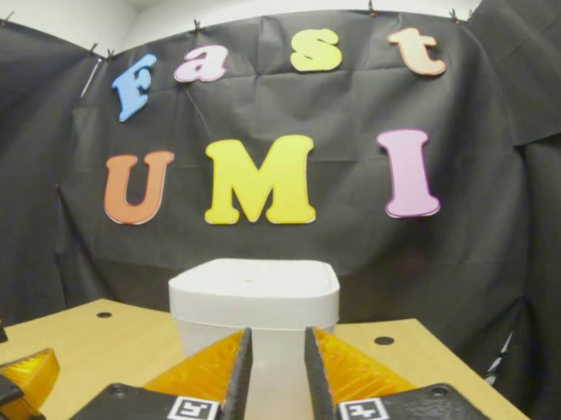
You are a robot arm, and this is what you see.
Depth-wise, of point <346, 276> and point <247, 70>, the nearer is point <346, 276>.
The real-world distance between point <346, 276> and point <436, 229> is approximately 31.7 cm.
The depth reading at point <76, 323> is 60.0 cm.
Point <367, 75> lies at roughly 81.9 cm from the camera.
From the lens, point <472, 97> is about 69.2 cm away.
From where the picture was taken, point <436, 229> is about 72.0 cm away.
